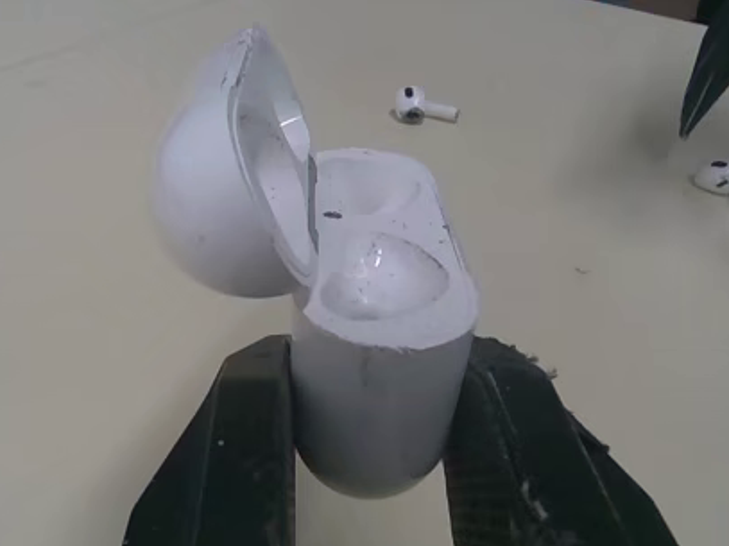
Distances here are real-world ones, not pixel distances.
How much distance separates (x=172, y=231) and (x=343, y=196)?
2.1 centimetres

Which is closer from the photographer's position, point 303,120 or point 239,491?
point 239,491

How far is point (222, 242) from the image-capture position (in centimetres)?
7.8

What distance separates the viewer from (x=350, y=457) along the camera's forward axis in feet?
0.260

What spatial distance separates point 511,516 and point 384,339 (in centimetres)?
2.0

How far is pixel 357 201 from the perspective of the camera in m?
0.087

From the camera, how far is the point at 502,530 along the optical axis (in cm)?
6.7

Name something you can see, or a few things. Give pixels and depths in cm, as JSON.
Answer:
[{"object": "white earbud case", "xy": [369, 339], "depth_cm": 7.0}]

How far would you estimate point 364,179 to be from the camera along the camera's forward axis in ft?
0.297

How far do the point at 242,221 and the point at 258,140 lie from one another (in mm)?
13

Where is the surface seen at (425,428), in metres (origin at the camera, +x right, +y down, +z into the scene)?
(0.007, 0.017, 0.078)

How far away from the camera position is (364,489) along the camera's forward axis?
0.271 feet

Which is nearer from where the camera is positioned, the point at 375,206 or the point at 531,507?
the point at 531,507

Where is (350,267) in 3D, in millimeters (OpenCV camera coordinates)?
(-2, -1, 79)

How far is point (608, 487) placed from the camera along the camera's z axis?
0.066 meters

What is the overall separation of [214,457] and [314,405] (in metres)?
0.015

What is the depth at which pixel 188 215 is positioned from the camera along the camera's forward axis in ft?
0.252

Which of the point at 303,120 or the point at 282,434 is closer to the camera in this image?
the point at 282,434
